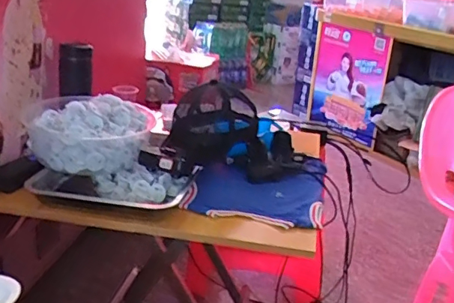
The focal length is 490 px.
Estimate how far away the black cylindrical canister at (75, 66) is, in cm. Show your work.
Edge pixels: (76, 42), (74, 95)
Real span ~ 12.7 cm
Apparent span = sqrt((76 - 74)**2 + (95 - 42)**2) = 53 px
Distance = focal length * real span / apparent span = 490 * 12.7 / 53 = 117.4 cm
